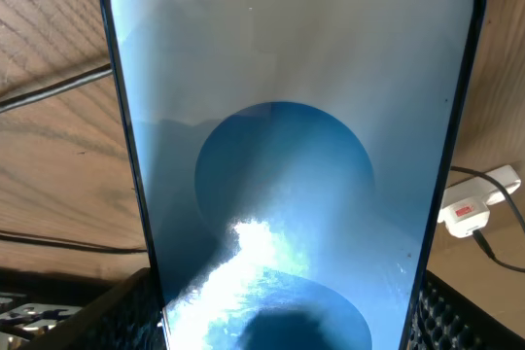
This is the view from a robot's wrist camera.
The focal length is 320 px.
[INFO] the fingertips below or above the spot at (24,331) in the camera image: above
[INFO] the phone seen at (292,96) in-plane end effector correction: 0 centimeters to the right, 6 centimeters up
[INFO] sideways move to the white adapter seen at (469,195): 23 centimeters to the right
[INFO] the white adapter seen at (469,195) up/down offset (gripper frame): 13 centimeters down
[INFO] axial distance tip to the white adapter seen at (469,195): 28 centimeters
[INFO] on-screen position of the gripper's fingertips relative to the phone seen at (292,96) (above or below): below
